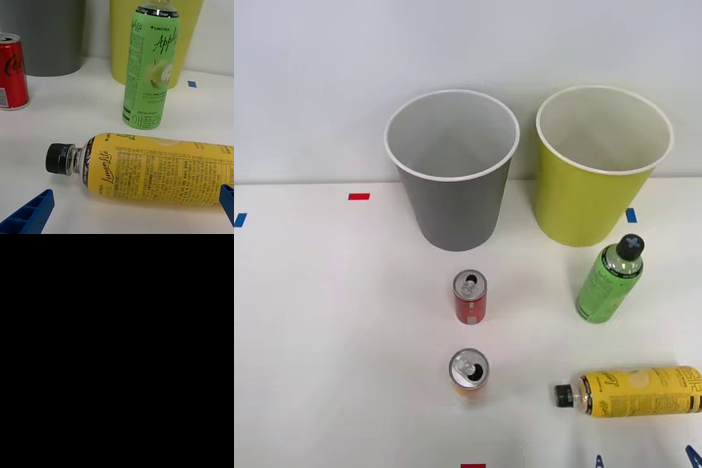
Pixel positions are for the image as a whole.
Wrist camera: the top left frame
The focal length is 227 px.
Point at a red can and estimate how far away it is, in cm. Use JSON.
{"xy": [11, 79], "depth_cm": 32.7}
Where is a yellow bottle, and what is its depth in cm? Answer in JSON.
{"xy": [167, 169], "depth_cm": 20.4}
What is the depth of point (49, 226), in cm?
20.2
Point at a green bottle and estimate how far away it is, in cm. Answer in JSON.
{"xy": [150, 58], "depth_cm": 28.8}
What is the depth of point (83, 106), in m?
0.396
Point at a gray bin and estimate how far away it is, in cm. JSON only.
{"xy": [43, 7], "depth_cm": 40.7}
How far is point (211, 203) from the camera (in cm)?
21.9
